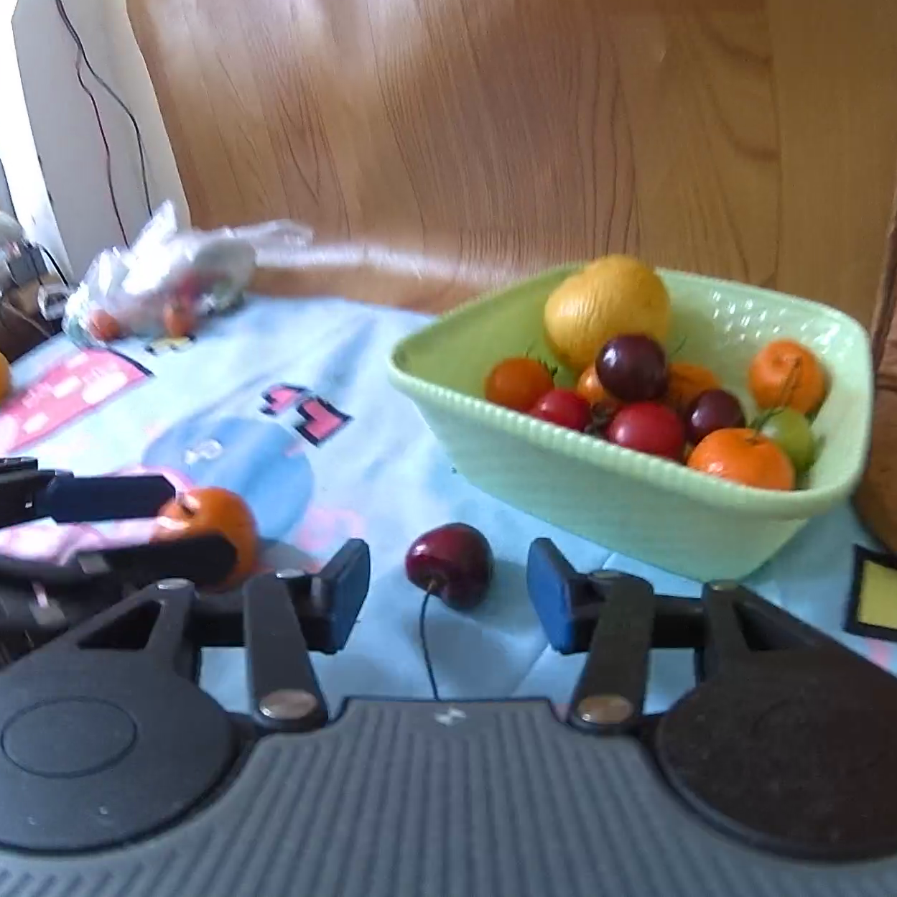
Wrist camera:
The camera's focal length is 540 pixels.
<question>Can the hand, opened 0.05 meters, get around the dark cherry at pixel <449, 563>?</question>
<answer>yes</answer>
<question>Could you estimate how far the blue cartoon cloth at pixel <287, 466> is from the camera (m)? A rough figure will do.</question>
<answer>about 0.24 meters</answer>
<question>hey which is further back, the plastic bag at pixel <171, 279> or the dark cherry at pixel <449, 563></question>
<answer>the plastic bag</answer>
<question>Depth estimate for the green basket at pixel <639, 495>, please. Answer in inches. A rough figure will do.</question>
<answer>about 6 inches</answer>
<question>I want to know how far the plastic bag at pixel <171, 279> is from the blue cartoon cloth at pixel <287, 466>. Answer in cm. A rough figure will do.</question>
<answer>about 30 centimeters</answer>
